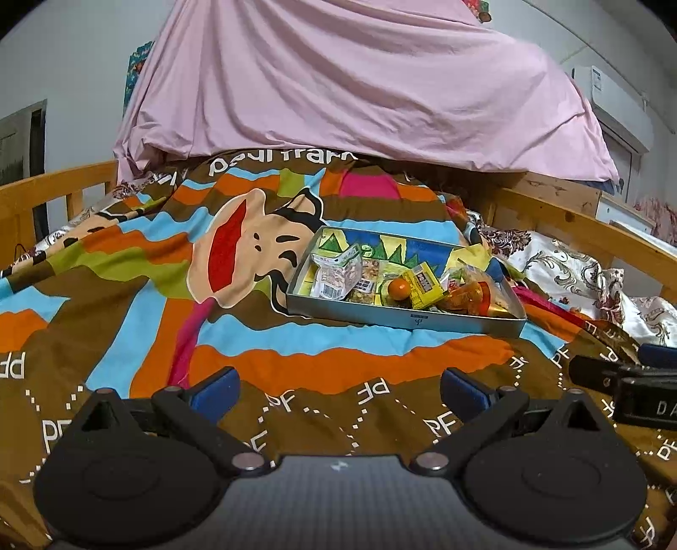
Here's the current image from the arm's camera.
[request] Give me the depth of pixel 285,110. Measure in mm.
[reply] roughly 759 millimeters
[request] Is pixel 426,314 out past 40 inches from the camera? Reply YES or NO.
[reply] NO
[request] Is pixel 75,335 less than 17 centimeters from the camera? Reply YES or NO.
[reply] NO
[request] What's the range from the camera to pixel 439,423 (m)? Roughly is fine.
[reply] roughly 0.26 meters
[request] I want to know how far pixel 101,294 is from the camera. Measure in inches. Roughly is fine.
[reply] roughly 11 inches
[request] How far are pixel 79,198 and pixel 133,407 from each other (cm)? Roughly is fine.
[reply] roughly 71 centimeters
